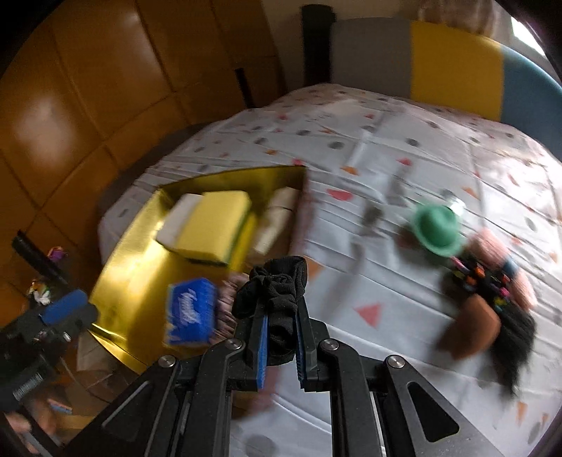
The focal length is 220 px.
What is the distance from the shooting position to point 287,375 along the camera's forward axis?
168 mm

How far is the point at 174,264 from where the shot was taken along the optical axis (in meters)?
0.284

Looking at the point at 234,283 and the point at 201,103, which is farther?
the point at 201,103

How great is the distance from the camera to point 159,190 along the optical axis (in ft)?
1.122

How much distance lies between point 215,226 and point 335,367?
0.734 feet

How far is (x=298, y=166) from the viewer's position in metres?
0.260

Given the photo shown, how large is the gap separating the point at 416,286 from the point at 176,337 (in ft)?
0.815

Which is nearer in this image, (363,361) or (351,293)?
(363,361)

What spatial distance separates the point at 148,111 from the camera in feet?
2.208

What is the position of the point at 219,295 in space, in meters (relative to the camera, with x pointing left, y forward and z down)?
(0.064, 0.218, 0.053)

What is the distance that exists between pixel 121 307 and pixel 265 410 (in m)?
0.263

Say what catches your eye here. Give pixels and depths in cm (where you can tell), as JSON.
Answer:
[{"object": "green cap", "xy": [437, 225], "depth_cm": 18.9}, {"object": "black scrunchie", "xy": [278, 292], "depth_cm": 11.0}, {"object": "tray", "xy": [119, 267], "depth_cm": 27.3}, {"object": "yellow sponge", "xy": [214, 225], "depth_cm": 25.8}, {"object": "headboard", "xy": [453, 67]}]

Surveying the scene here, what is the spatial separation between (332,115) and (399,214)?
36.0 cm

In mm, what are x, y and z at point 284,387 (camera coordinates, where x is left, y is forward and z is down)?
(-4, 161, 125)

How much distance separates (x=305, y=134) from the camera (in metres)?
0.423

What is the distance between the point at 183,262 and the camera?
0.919 ft

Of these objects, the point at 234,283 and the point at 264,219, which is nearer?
the point at 234,283

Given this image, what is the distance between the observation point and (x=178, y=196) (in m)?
0.356
